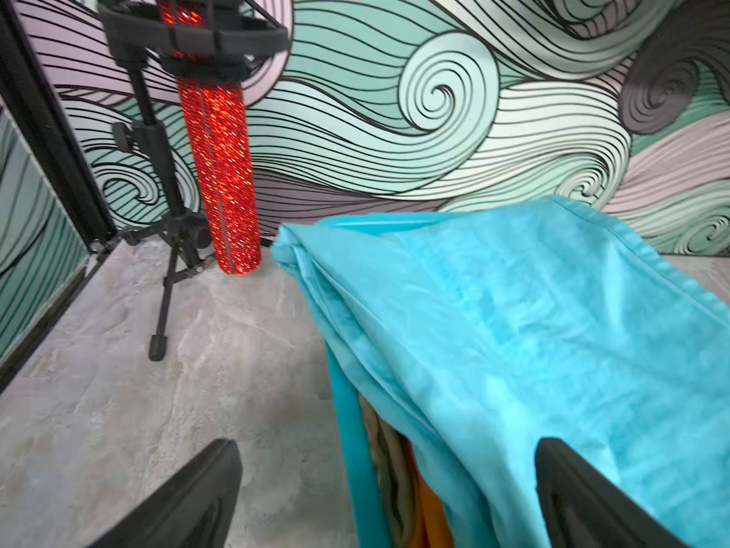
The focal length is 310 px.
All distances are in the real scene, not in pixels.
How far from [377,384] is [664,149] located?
599mm

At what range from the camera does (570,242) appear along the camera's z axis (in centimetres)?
22.9

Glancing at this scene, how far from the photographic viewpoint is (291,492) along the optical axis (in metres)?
0.23

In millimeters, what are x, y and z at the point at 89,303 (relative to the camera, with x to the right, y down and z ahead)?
(-282, 28, 337)

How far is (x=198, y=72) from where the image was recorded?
0.19 meters

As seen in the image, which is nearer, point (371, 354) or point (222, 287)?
point (371, 354)

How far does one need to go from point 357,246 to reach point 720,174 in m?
0.68

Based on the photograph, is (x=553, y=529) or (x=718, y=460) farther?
(x=718, y=460)

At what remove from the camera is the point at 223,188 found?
245mm

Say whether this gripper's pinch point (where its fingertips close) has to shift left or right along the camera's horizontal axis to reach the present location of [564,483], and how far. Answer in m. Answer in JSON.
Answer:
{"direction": "right", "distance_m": 0.045}

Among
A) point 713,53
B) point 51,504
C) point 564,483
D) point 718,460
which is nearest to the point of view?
point 564,483

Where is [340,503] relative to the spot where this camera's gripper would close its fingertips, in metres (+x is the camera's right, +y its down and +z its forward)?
(-0.024, 0.105, 0.129)

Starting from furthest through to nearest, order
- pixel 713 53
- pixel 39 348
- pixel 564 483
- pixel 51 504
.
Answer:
pixel 713 53, pixel 39 348, pixel 51 504, pixel 564 483

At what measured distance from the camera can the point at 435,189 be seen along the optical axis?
46.8cm

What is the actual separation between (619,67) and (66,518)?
27.06 inches

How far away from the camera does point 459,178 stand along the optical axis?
0.46 metres

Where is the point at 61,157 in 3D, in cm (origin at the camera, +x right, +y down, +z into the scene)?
(-33.8, -12.3, 37.1)

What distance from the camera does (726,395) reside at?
147 mm

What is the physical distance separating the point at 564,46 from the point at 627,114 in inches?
5.88

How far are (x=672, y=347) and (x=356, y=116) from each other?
38.3cm

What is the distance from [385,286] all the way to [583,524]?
0.456ft

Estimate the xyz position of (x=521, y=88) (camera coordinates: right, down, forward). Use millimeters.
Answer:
(208, -229, 392)

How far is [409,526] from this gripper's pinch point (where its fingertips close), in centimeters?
7.1

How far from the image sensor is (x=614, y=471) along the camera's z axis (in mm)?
153

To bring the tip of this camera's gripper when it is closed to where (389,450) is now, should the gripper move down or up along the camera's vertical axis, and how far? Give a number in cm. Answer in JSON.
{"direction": "down", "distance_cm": 3.7}

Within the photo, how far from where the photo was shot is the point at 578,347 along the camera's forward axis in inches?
7.42

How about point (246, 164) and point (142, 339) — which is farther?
point (142, 339)
